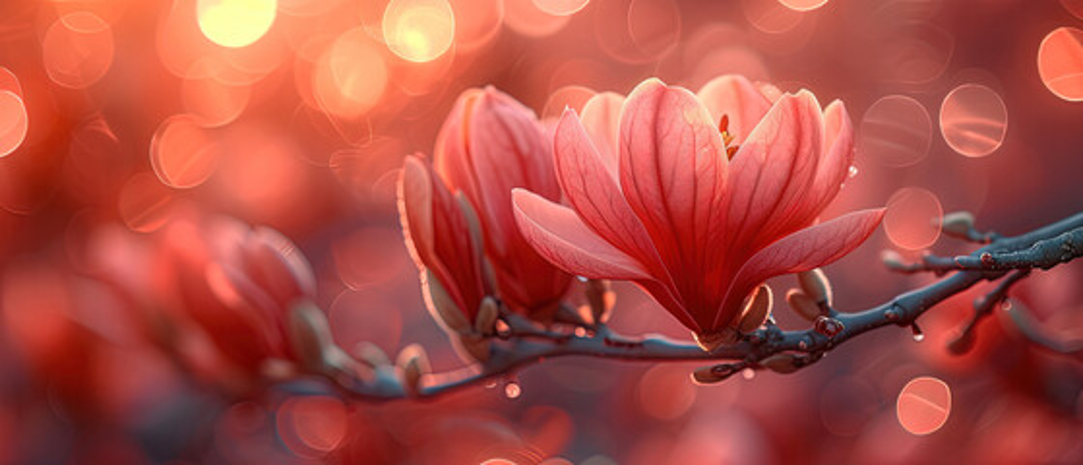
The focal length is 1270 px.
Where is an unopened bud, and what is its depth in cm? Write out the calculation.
Position in the image: (310, 336)
Edges: (303, 303), (318, 371)
Size in the image = sqrt((318 - 303)**2 + (371 - 303)**2) = 70 px
Real size ~ 2.4 cm
Depth = focal length * real size / size in the image = 1270 * 2.4 / 70 = 43.5 cm
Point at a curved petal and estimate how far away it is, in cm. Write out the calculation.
Position in the image: (675, 177)
Edges: (653, 80), (698, 293)
Size in the image = sqrt((698 - 653)**2 + (293 - 80)**2) = 218 px
Real size ~ 6.0 cm
Depth = focal length * real size / size in the image = 1270 * 6.0 / 218 = 35.0 cm
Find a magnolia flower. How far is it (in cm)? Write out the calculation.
Position in the image: (700, 194)
Edges: (518, 210), (878, 210)
Size in the image = 878 - 518 = 360 px
Real size ~ 10.1 cm
Depth = focal length * real size / size in the image = 1270 * 10.1 / 360 = 35.6 cm
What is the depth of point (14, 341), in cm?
52.8
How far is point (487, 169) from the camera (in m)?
0.404
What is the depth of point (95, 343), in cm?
52.6
